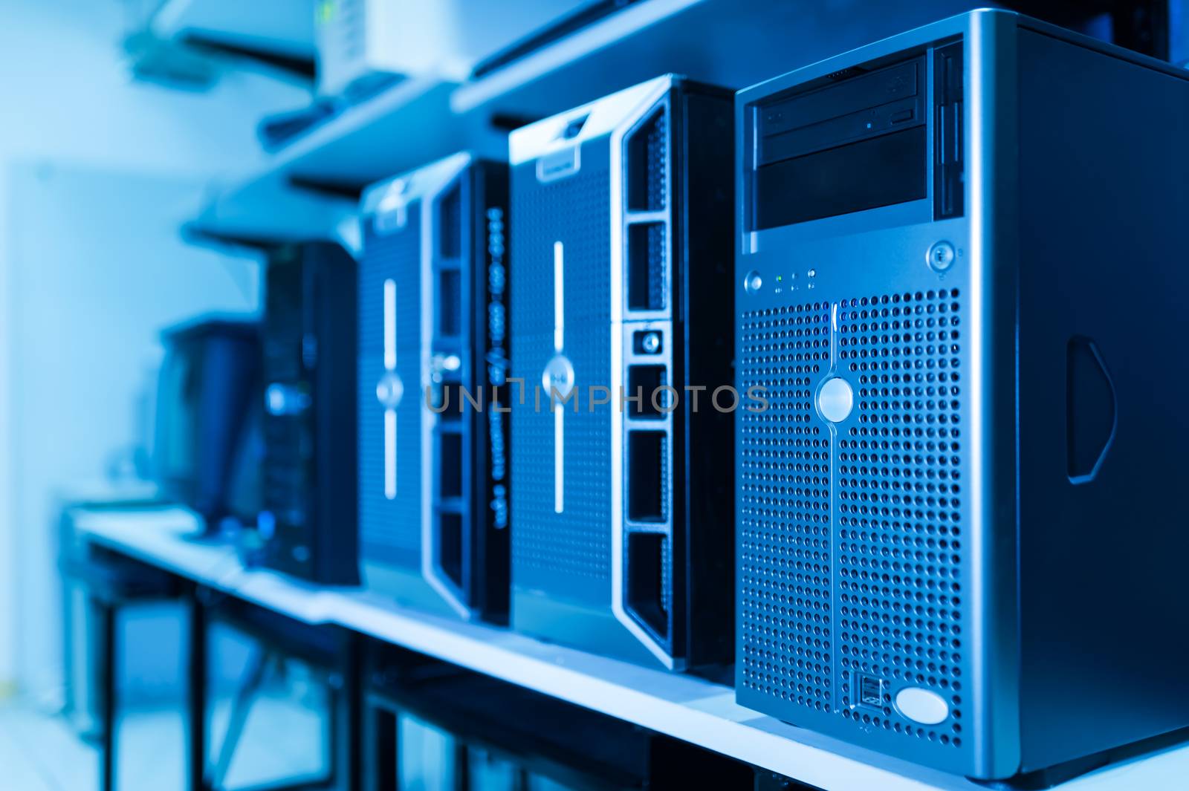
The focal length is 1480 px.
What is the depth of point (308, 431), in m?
1.539
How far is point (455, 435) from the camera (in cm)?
133.2
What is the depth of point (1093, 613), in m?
0.890
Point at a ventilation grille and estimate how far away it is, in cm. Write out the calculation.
Location: (901, 503)
Edges: (901, 295), (904, 731)
Size in the image = sqrt((904 - 901)**2 + (731 - 295)**2) = 436 px
Real size ~ 26.1 cm
Depth = focal length * real size / size in the image = 1480 * 26.1 / 436 = 88.6 cm
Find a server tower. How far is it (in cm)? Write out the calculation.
Location: (624, 337)
Edges: (624, 90), (624, 656)
Size in the image = 656 - 90 = 566 px
Real size ~ 42.7 cm
Depth = focal length * real size / size in the image = 1480 * 42.7 / 566 = 111.7 cm
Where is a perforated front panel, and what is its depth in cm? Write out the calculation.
Location: (588, 353)
Edges: (560, 595), (588, 142)
Size in the image = sqrt((588 - 560)**2 + (595 - 142)**2) = 454 px
Real size ~ 35.6 cm
Depth = focal length * real size / size in the image = 1480 * 35.6 / 454 = 116.1 cm
